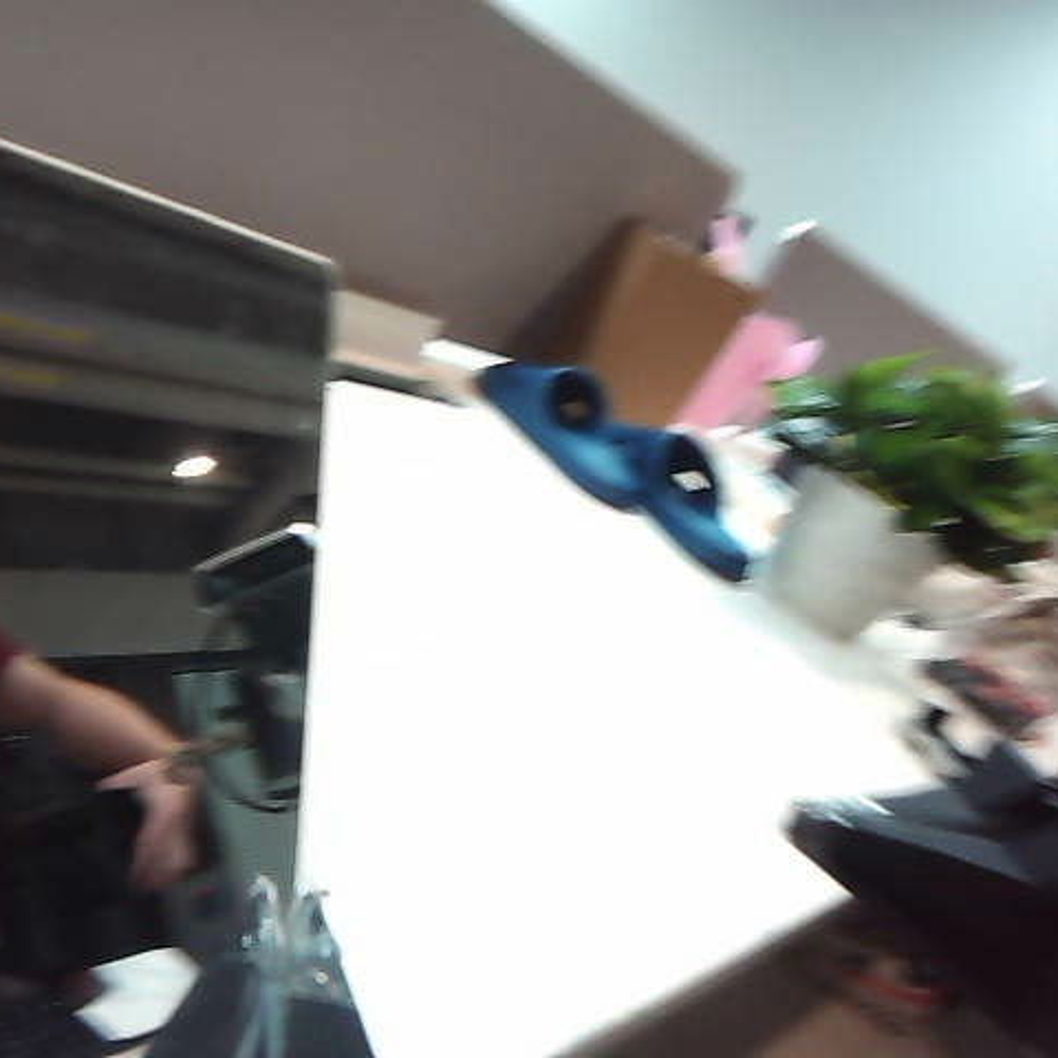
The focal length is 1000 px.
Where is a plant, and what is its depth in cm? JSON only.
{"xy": [929, 452], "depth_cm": 84.7}
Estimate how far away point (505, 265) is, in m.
1.098
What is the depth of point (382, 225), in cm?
97.3
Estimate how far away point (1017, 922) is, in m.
0.281
